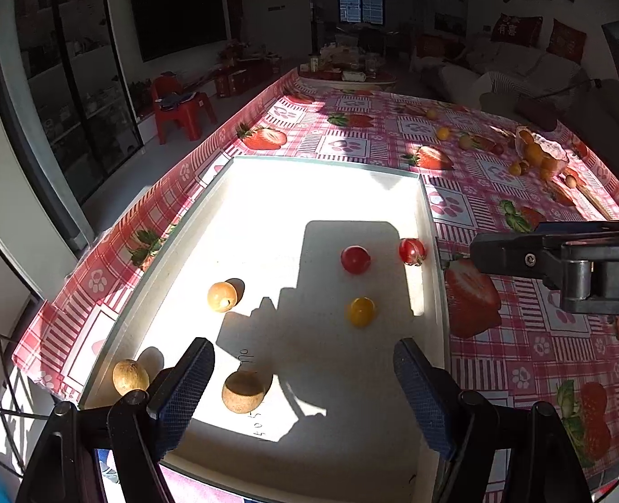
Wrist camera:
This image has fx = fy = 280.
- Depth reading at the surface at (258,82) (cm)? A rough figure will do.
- ~308 centimeters
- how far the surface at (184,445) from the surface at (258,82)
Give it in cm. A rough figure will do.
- ~379 centimeters
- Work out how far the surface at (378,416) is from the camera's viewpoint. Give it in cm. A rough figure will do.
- ~14 centimeters
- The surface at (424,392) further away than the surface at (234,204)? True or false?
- false
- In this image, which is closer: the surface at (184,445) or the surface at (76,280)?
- the surface at (184,445)
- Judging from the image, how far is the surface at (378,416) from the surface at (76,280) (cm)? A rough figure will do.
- ~22 centimeters
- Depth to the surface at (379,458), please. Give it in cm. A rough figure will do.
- ~12 centimeters
